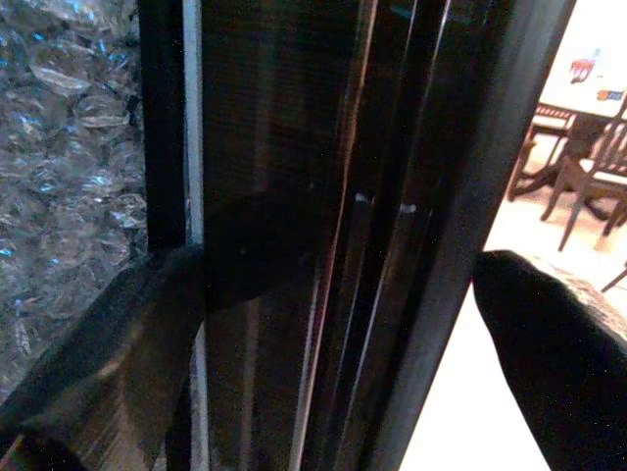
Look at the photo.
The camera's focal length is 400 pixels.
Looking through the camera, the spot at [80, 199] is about 85 millimetres away.
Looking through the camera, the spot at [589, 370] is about 62 millimetres away.
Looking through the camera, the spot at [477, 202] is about 83 millimetres away.
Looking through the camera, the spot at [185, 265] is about 85 millimetres away.
